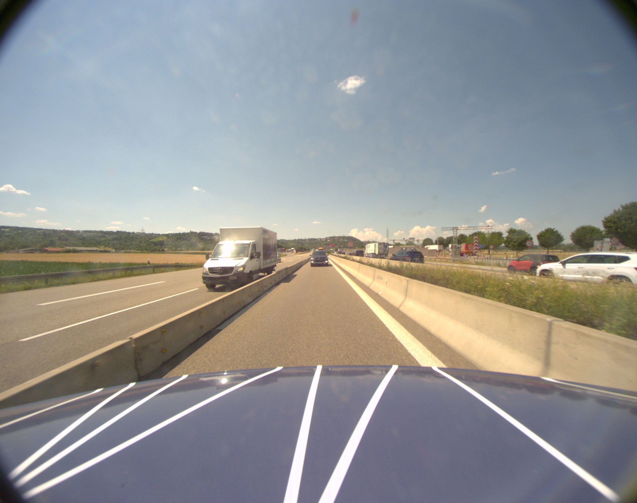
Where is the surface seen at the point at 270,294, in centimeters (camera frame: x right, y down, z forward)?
(-202, 166, 920)

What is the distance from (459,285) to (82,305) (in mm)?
12347

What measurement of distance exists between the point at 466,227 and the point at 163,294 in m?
49.3

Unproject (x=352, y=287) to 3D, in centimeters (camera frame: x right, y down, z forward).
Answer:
(150, 153, 1025)

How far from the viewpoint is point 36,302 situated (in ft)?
28.6

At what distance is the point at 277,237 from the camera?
15985mm

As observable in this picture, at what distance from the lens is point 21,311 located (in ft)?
24.1

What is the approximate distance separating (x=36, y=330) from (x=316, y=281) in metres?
9.74

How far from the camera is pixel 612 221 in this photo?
39.9 metres

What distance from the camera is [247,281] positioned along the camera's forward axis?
992cm

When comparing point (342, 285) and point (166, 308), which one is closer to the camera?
point (166, 308)

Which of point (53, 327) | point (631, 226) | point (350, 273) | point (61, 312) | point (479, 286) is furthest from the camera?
point (631, 226)

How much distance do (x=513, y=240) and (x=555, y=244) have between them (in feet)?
136

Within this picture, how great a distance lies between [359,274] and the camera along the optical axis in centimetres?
1230

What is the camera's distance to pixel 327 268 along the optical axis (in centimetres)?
2209

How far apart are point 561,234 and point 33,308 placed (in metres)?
117

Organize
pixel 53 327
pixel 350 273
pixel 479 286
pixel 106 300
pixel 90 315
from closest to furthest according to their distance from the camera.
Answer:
pixel 479 286
pixel 53 327
pixel 90 315
pixel 106 300
pixel 350 273

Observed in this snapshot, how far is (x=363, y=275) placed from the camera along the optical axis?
11.1 metres

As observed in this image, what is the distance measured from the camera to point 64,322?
5.95 meters

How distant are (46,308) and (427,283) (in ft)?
41.4

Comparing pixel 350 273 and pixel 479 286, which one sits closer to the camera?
pixel 479 286

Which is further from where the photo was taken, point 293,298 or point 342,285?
point 342,285

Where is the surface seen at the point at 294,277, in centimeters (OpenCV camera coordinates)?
(-166, 157, 1477)
